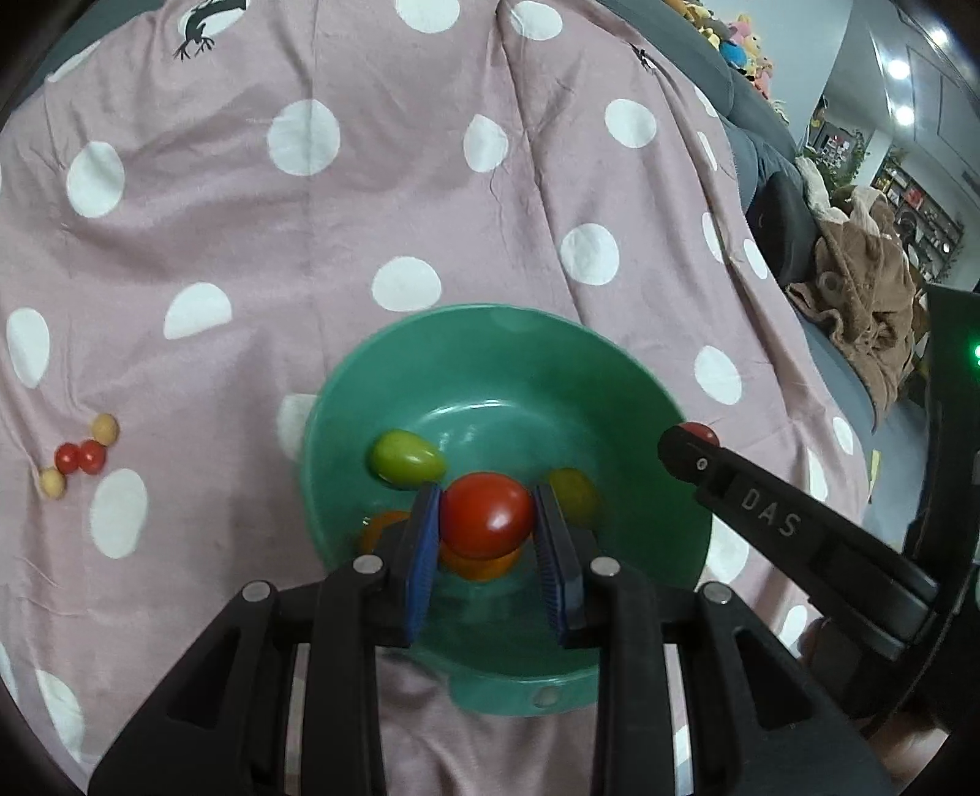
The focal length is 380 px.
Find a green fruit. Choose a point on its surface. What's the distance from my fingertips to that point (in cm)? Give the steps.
Where the fingertips would meet: at (490, 498), depth: about 13.1 cm
Green fruit: at (403, 460), depth: about 20.6 cm
Forward = object depth - fingertip depth = 20.6 - 13.1 = 7.5 cm
Right of the fingertips: about -4.9 cm
Down from the fingertips: about -0.1 cm
Total distance = sqrt(forward^2 + right^2 + down^2) = sqrt(7.5^2 + (-4.9)^2 + (-0.1)^2) = 9.0 cm
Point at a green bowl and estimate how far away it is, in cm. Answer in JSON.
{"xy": [522, 394], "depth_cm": 26.4}
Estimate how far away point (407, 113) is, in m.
0.27
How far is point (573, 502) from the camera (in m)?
0.20
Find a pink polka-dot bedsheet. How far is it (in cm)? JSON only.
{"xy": [233, 189], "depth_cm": 21.9}
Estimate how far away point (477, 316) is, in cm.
22.4
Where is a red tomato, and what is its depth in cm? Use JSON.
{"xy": [484, 509], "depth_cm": 10.5}
